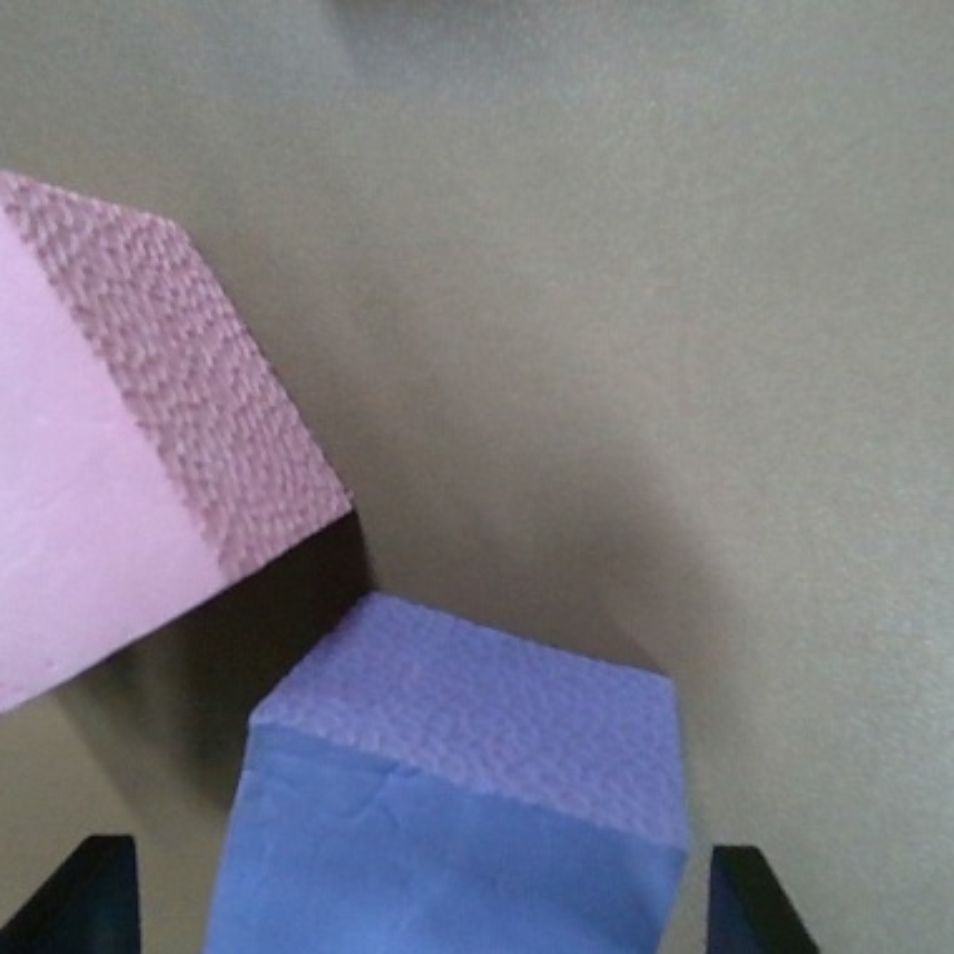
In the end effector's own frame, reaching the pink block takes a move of 49 mm to the left, 77 mm up and 36 mm back.
